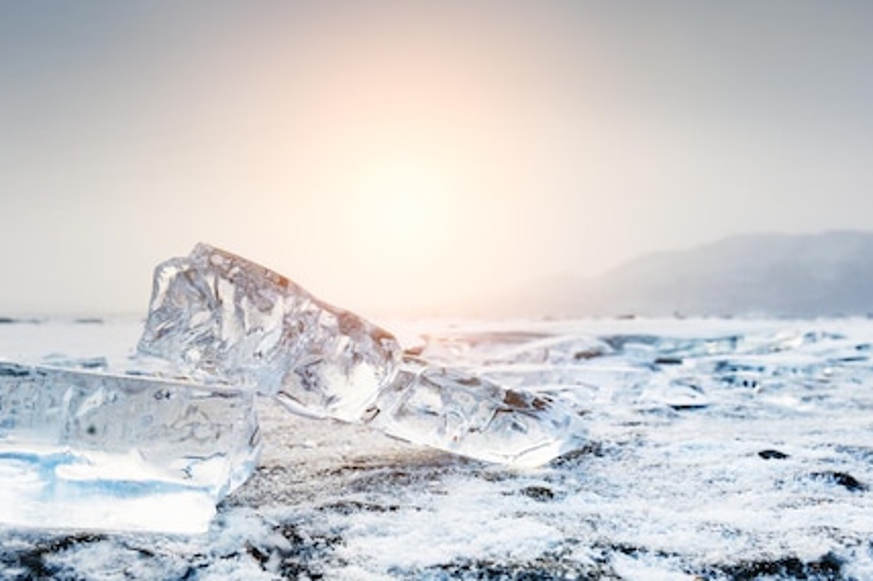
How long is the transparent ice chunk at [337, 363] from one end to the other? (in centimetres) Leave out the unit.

45.0

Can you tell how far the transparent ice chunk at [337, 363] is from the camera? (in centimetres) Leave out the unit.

87.9

